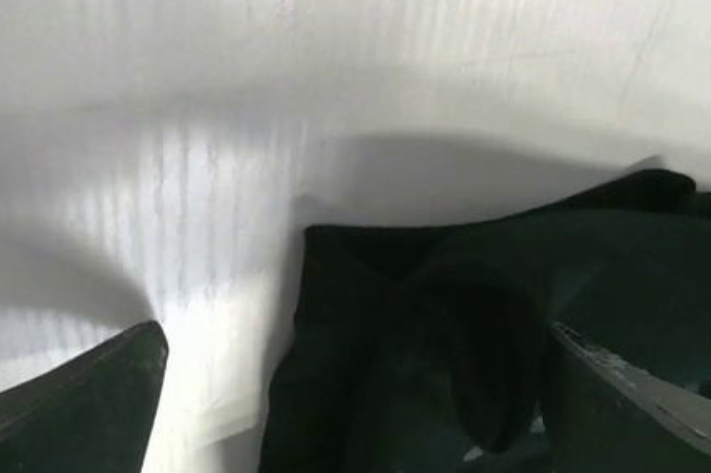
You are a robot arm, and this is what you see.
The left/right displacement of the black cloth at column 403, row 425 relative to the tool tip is 0.018 metres to the right.
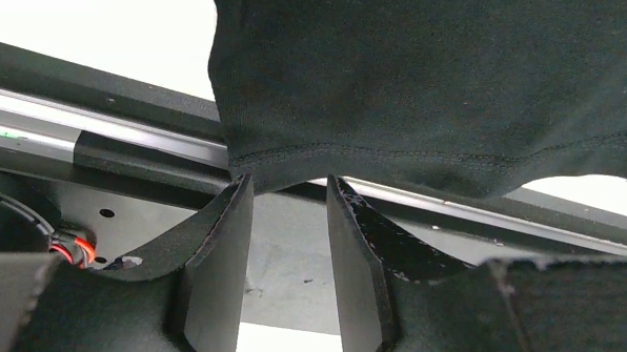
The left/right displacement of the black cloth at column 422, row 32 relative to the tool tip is 0.041 metres to the right.
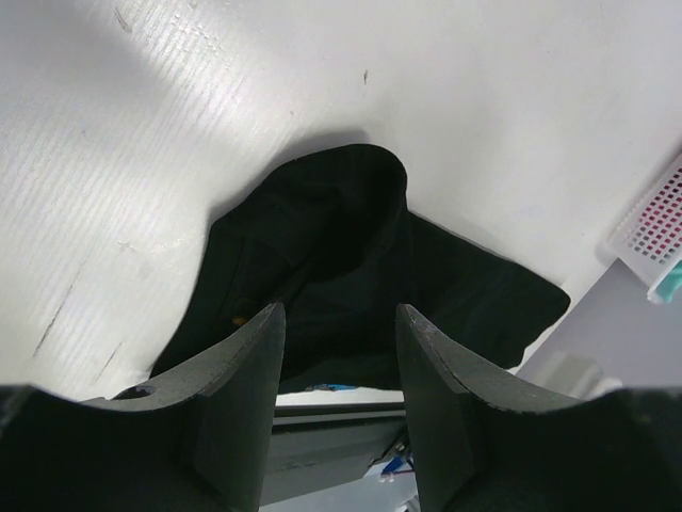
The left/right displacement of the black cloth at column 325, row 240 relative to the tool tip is 0.012 metres to the left.
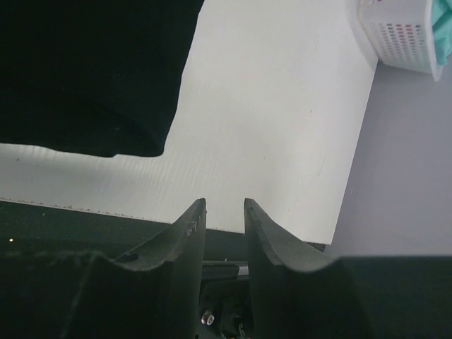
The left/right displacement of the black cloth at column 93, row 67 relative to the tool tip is 0.077 metres to the left.
